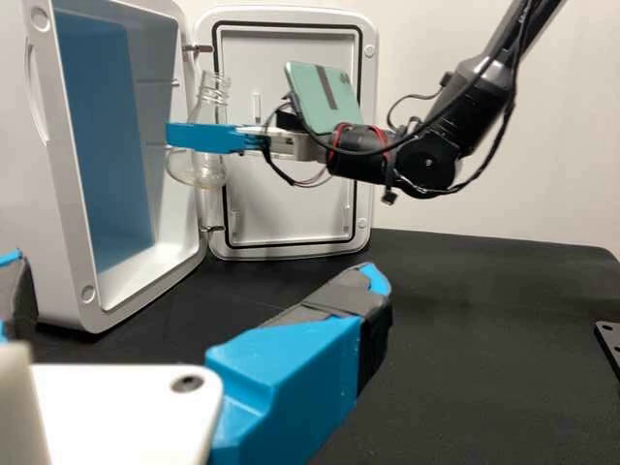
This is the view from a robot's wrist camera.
1. Let me check the distance from point (332,265) to point (43,75). Report lengths in inches.
16.9 in.
2. Need depth of point (383,107) from the camera. Report lengths in inches.
29.1 in.
3. Point (418,14) or point (592,394), which one's closer?
Point (592,394).
4. Is the camera closer to point (43,75) than to point (218,59)? Write 1 for yes and 0 for no.
1
5. Camera-to-point (332,265) range? Report lengths in inches.
25.9 in.
6. Q: distance between point (592,394) and point (218,59)? Report lengths in inches.
22.2 in.
7. i need the depth for point (101,211)
Report lengths in inches.
23.3 in.
